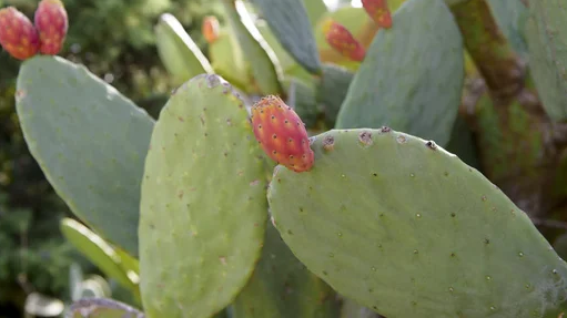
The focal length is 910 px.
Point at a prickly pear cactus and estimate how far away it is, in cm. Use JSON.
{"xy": [87, 143], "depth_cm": 105.7}
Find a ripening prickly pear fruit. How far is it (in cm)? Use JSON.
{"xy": [282, 134], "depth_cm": 75.8}
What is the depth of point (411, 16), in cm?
103.2
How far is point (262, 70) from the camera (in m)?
1.224
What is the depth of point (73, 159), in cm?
104.8
